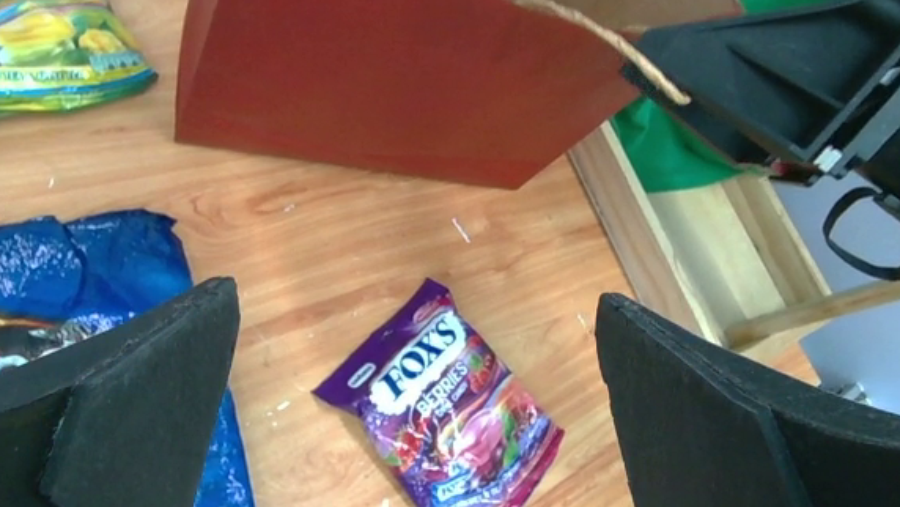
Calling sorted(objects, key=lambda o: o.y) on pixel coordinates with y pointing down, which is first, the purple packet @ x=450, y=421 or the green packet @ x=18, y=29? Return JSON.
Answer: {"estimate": "the green packet"}
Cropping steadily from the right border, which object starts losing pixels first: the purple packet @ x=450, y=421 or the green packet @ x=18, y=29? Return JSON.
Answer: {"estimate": "the purple packet"}
